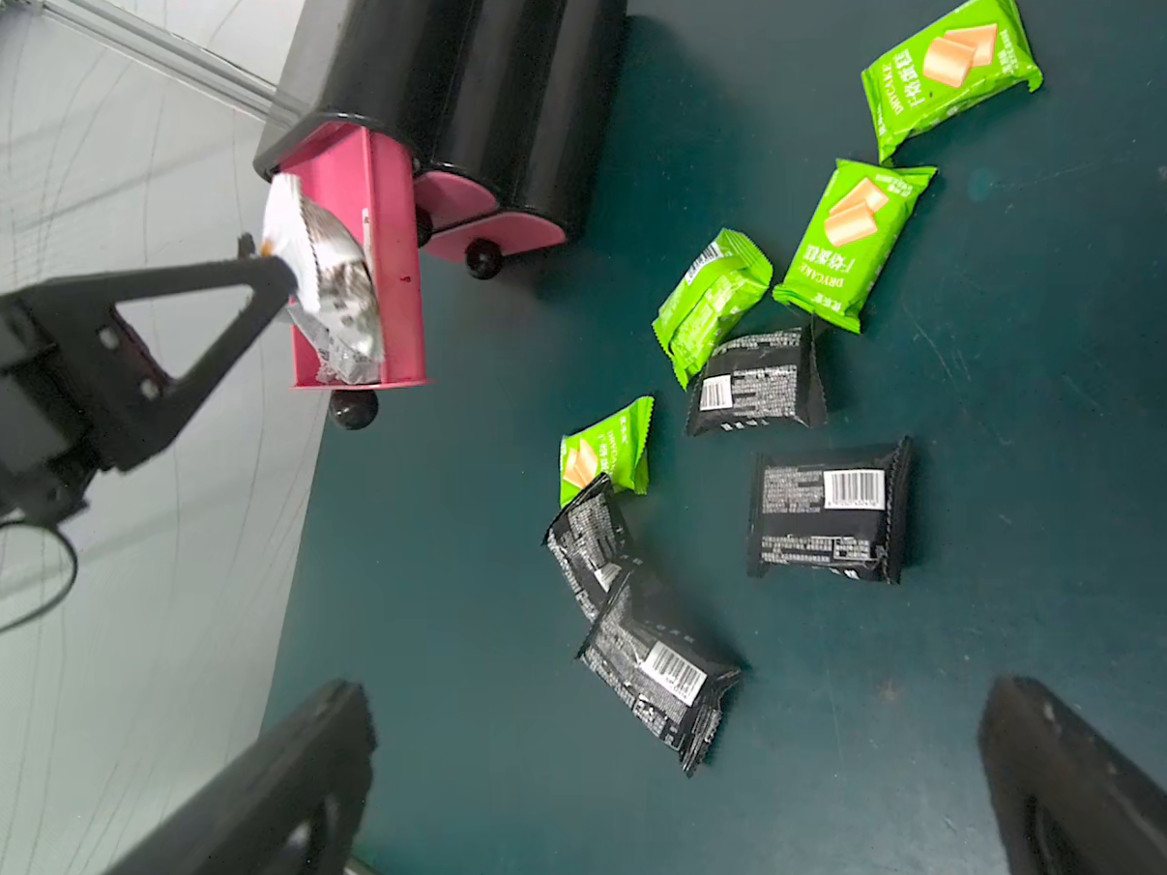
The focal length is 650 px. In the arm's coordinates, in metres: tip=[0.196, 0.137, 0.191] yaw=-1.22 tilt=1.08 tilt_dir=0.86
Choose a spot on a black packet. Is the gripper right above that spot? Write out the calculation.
Black packet: pixel (828, 517)
Where the gripper would land: (1042, 697)
Error right in the image ≈ -0.067 m
Error up in the image ≈ 0.063 m
Image right, in the arm's axes = (cos(yaw), sin(yaw)) = (cos(-1.22), sin(-1.22)) = (0.344, -0.939)
Image up, in the arm's axes = (-sin(yaw), cos(yaw)) = (0.939, 0.344)
Move = error right · image right + error up · image up = -0.067 · (0.344, -0.939) + 0.063 · (0.939, 0.344) = (0.036, 0.085) m
New position = tip + move = (0.196, 0.137) + (0.036, 0.085) = (0.232, 0.222) m
Length of the move = √(0.036² + 0.085²) = 0.092 m
Lined up (within 0.02 m)? 0.092 ≥ 0.02, so no
